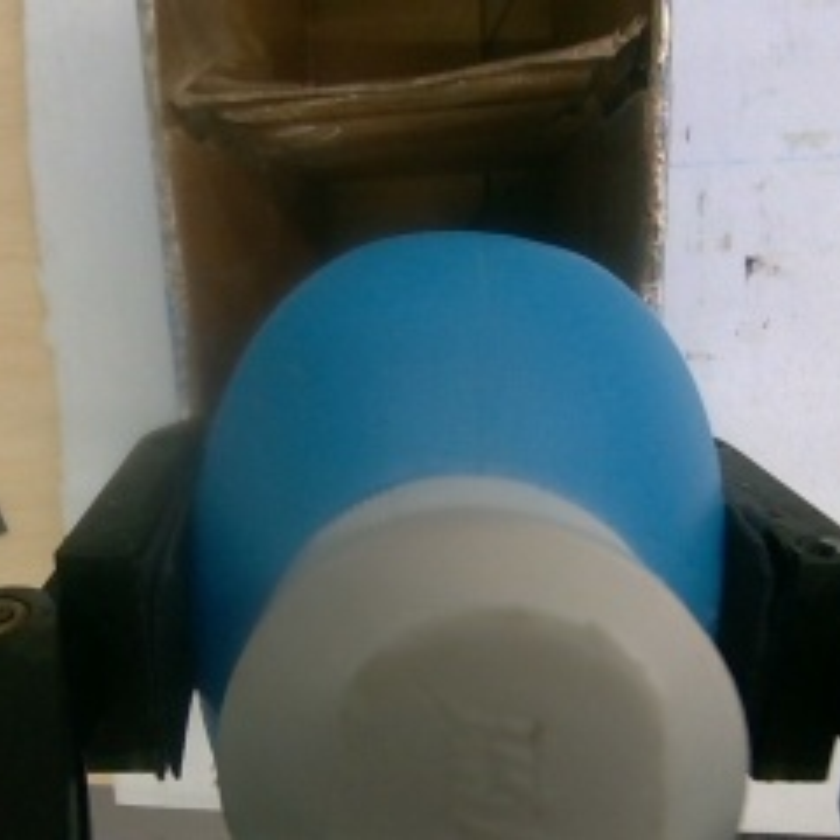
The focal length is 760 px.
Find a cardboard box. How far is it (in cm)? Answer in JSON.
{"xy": [369, 117], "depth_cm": 19.3}
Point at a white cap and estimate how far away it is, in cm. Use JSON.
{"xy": [484, 691], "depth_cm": 5.6}
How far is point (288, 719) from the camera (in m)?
0.059
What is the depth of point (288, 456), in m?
0.079
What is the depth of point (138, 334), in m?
0.338
